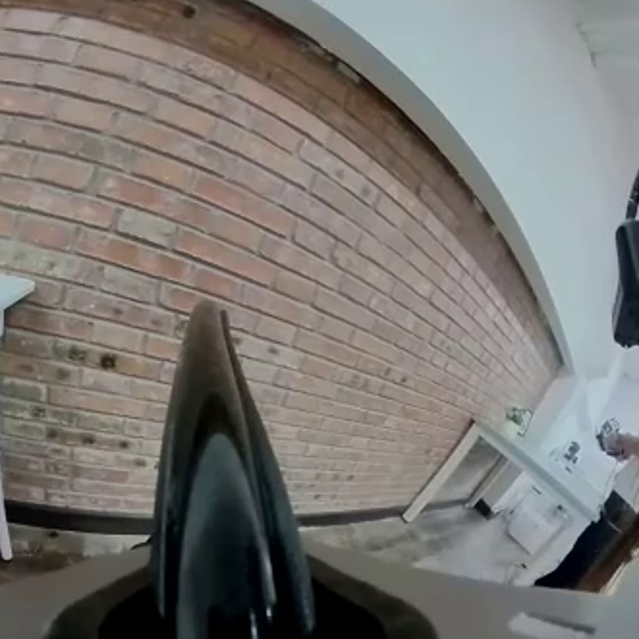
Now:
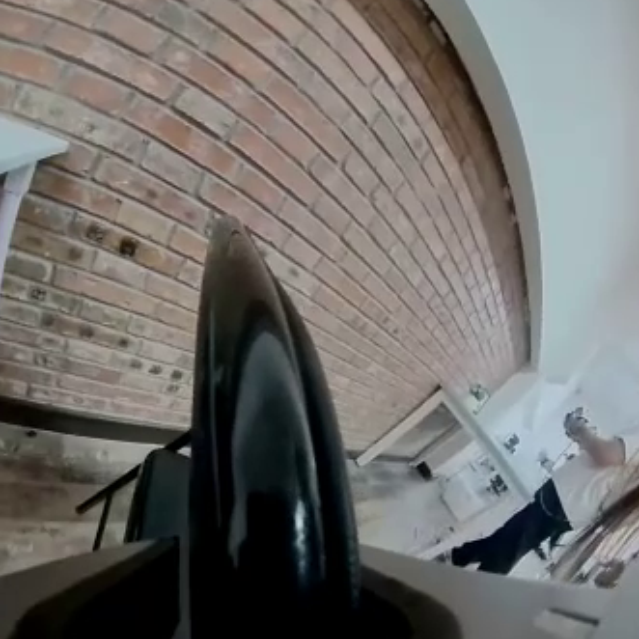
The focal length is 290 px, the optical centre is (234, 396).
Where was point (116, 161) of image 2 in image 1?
[79, 289]
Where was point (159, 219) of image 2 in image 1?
[130, 331]
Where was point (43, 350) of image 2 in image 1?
[52, 459]
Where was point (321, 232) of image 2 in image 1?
[290, 306]
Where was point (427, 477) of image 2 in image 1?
[488, 515]
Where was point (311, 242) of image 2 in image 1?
[283, 318]
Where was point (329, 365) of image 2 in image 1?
[340, 429]
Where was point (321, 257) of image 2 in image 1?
[297, 330]
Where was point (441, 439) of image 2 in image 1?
[492, 472]
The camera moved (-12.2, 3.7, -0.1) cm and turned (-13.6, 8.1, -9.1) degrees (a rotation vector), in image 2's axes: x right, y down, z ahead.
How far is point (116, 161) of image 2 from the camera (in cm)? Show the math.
In image 1: (79, 289)
Lens distortion: too large to triangulate
Depth ≈ 40.9 cm
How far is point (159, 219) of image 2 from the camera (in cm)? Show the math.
In image 1: (130, 331)
Lens distortion: too large to triangulate
Depth ≈ 51.3 cm
